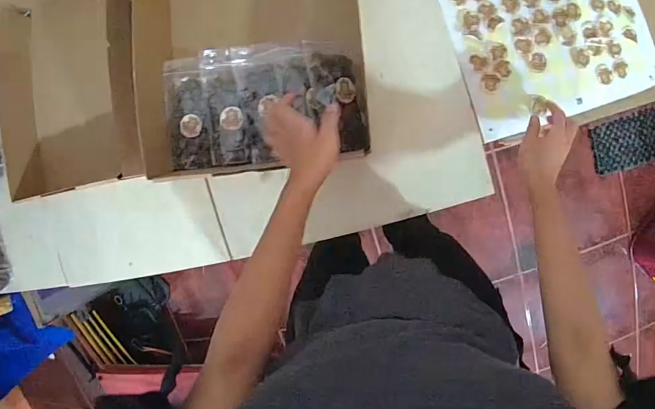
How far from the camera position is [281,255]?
0.395 metres

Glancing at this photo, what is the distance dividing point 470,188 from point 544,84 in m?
0.191

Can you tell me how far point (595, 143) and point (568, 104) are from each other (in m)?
0.716

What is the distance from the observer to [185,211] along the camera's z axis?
664 millimetres

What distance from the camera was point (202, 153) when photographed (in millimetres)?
602

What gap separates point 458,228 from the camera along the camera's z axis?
1229 millimetres

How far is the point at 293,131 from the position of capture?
44.5 centimetres

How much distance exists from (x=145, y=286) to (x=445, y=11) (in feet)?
4.474

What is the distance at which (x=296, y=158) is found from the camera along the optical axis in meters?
0.444

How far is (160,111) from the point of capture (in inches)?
23.49

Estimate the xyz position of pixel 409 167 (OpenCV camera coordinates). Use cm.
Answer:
(11.9, -5.3, 59.4)

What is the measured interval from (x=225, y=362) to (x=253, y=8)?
0.511 m

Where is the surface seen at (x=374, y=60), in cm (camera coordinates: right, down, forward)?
(6.6, -20.5, 56.8)

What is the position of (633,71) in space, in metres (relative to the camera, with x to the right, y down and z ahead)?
(0.479, -0.192, 0.500)

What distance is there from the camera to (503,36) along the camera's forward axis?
0.543 meters

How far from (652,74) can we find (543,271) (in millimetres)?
411

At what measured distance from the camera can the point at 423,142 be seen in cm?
58.2
